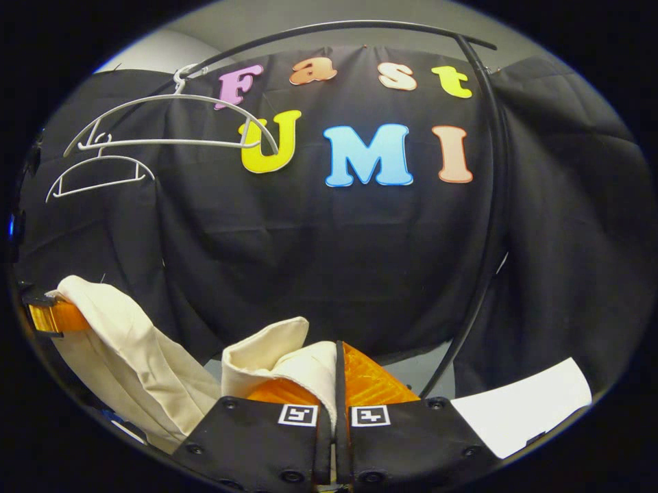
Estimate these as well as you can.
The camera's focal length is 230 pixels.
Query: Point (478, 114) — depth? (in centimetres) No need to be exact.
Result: Around 62 cm.
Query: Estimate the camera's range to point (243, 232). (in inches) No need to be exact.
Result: Around 32 in.
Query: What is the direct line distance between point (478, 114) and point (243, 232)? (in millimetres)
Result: Around 1172 mm.
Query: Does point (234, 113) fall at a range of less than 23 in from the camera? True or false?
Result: False.
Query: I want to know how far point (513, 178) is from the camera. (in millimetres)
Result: Around 638 mm.
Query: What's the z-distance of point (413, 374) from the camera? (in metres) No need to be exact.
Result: Around 0.98 m.
